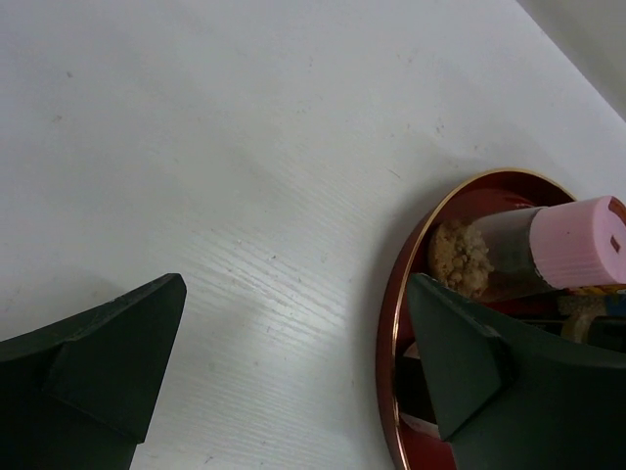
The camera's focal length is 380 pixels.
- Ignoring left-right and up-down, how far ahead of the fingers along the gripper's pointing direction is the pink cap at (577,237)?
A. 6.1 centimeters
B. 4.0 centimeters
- B
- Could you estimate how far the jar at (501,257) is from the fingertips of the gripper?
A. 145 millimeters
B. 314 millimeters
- A
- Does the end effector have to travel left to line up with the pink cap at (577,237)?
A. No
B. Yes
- A
